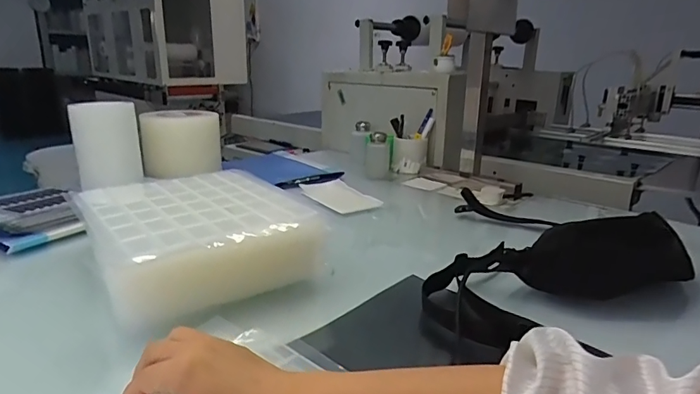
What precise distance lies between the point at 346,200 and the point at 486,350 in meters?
0.588

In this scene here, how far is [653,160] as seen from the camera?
133.8 cm

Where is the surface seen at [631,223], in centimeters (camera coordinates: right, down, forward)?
(39.5, 3.7, 64.4)

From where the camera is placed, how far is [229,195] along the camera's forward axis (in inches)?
24.71

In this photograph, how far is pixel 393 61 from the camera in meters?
1.634

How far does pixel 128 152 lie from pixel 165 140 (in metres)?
0.099

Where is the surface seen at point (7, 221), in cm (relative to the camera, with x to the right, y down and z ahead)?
(-51.7, 3.7, 69.2)

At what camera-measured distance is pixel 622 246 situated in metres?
0.579

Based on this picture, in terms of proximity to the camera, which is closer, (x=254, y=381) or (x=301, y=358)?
(x=254, y=381)

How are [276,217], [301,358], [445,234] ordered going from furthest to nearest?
[445,234] > [276,217] > [301,358]

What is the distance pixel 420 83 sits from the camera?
1237 millimetres

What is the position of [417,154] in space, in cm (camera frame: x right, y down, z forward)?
(17.4, -10.8, 118.2)

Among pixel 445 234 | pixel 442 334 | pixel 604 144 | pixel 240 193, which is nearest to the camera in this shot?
pixel 442 334

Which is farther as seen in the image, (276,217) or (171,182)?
(171,182)

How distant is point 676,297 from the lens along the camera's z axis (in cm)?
57.0

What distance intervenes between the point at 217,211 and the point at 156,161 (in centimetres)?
53.6

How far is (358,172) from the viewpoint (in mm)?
1361

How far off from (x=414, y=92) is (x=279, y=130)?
90.8 centimetres

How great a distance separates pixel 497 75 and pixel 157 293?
5.598 ft

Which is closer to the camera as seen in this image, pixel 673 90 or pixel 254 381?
pixel 254 381

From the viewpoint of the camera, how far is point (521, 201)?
1.007m

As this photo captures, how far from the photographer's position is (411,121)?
1319 millimetres

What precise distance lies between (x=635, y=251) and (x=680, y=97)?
1.204m
